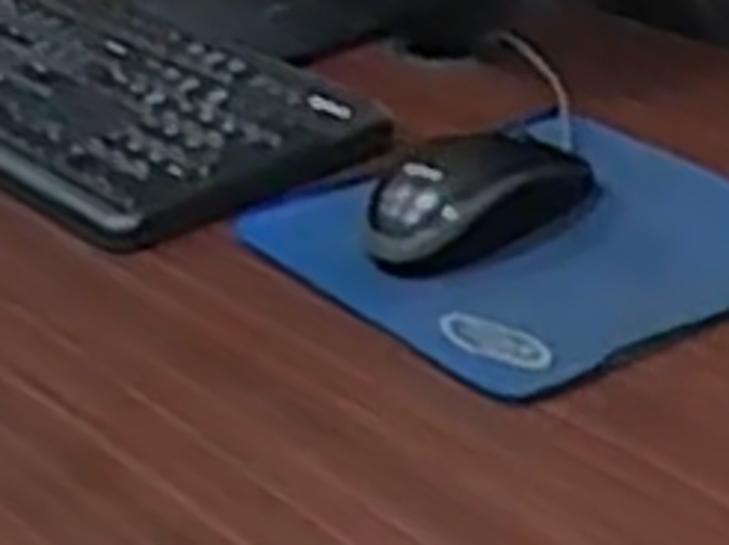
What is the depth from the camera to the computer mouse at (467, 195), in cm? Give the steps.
Edge pixels: (366, 247), (587, 162)
Actual span across the view ≈ 9.7 cm
Span in pixels = sqrt((587 - 366)^2 + (247 - 162)^2) = 237 px
Focal length ≈ 1980 px
Depth = focal length * actual span / span in pixels = 1980 * 9.7 / 237 = 81.0 cm
